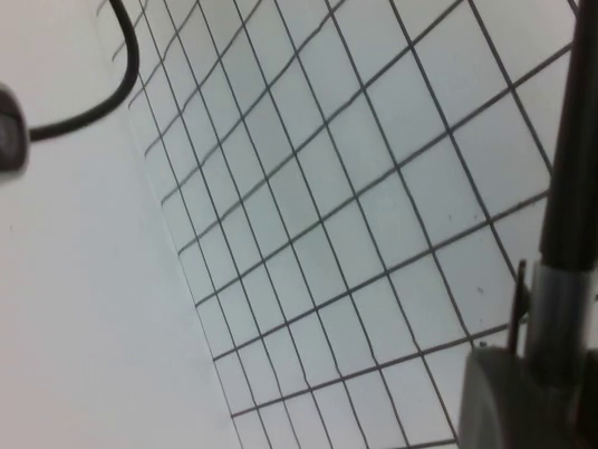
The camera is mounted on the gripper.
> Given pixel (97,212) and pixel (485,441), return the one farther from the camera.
pixel (97,212)
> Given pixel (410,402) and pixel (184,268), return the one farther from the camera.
pixel (184,268)
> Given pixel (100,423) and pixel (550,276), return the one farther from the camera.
pixel (100,423)
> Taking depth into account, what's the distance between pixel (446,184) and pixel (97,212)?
36.6 centimetres
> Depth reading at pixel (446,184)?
40.5 centimetres
